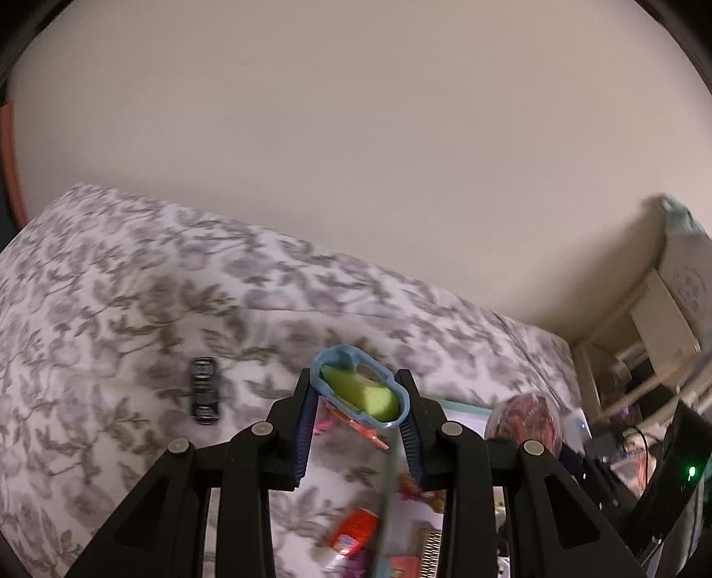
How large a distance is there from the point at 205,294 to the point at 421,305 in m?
0.322

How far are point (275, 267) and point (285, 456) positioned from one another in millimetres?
357

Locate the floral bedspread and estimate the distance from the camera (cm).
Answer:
[127,289], 29.5 cm

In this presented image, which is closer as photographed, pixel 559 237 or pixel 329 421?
pixel 329 421

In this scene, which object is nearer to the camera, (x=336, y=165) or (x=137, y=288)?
(x=137, y=288)

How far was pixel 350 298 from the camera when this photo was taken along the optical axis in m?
0.401

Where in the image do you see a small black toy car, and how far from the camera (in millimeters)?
(204, 391), 231 millimeters

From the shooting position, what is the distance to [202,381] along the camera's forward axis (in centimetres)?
23.6

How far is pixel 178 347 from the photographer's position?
273 mm

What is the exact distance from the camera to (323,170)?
39.7 cm

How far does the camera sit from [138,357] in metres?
0.245

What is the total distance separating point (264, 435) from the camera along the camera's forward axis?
2.79 inches

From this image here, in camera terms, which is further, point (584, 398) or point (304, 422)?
point (584, 398)

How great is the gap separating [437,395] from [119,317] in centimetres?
43.3

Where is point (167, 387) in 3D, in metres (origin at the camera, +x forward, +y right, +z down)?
(0.238, -0.204, 0.103)

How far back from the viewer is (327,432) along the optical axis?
265 mm

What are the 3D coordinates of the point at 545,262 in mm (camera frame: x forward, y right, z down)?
(434, 353, -55)

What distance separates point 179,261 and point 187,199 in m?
0.174

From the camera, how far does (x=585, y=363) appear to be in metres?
0.484
